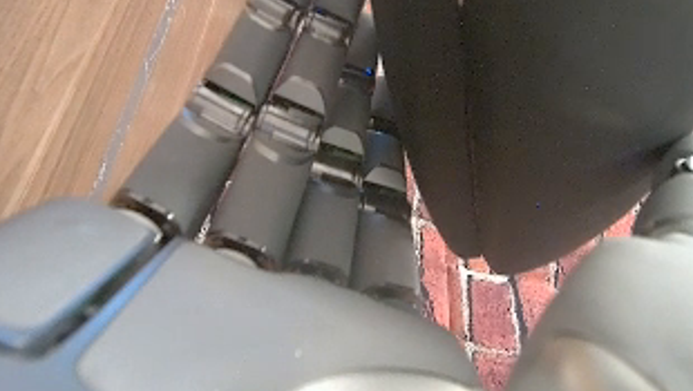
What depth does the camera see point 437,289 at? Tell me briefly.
From where the picture was taken, point 437,289 is about 64.0 centimetres away.

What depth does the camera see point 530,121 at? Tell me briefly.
From where the picture was taken, point 530,121 is about 9.1 centimetres away.

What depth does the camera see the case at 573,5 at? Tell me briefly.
From where the picture was taken, the case at 573,5 is about 7.7 centimetres away.

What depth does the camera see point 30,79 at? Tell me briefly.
From where the picture was taken, point 30,79 is about 23.6 centimetres away.

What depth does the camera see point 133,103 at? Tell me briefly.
From where the picture was taken, point 133,103 is about 37.6 centimetres away.

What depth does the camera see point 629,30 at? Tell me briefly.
From where the picture was taken, point 629,30 is about 7.9 centimetres away.

